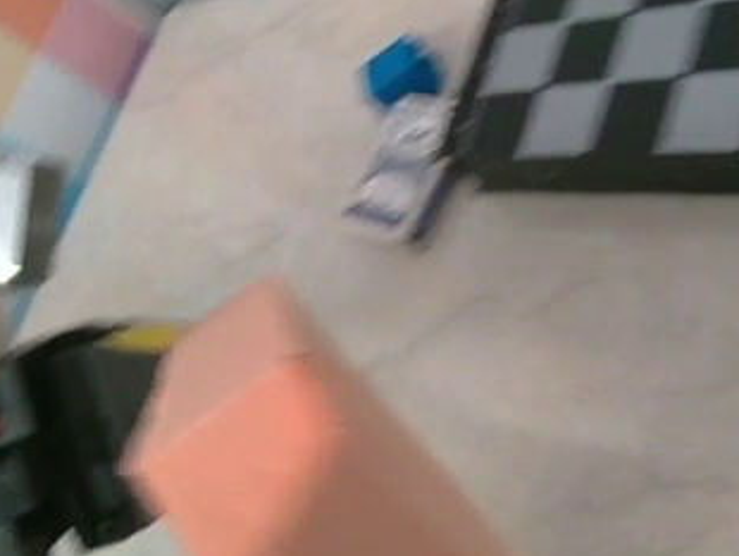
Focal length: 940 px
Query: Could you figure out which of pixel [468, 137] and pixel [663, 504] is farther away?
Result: Pixel [468, 137] lies farther out.
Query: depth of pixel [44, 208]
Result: Depth: 0.304m.
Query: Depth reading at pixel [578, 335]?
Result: 0.448m, roughly.
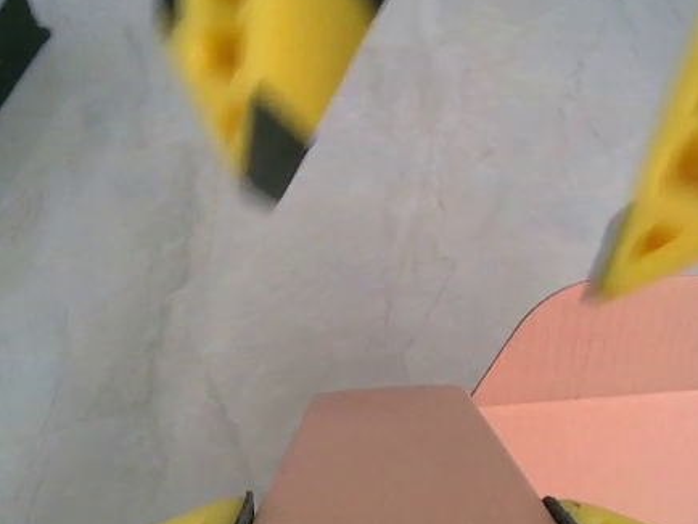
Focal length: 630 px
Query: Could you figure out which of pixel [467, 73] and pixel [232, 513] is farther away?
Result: Pixel [467, 73] lies farther out.
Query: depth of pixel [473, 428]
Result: Depth: 0.121m.
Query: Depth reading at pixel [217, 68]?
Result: 0.137m, roughly.
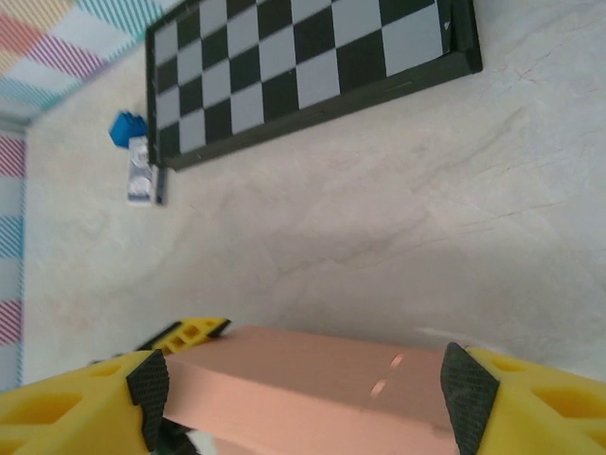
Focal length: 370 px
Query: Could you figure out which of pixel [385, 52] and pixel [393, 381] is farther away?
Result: Pixel [385, 52] lies farther out.
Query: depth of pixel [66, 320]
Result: Depth: 0.617m.
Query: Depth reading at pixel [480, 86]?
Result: 0.275m, roughly.
